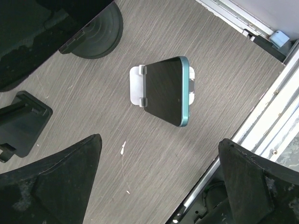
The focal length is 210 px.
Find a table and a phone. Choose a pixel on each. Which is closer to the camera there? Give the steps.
Table: at (101, 114), depth ≈ 38.1 cm
Phone: at (167, 90), depth ≈ 23.8 cm
Depths: 23.8 < 38.1
Closer to the camera: phone
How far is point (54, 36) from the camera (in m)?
0.16
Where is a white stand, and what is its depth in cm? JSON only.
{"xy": [134, 86], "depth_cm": 36.1}
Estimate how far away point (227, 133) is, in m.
0.38
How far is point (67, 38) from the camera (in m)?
0.17
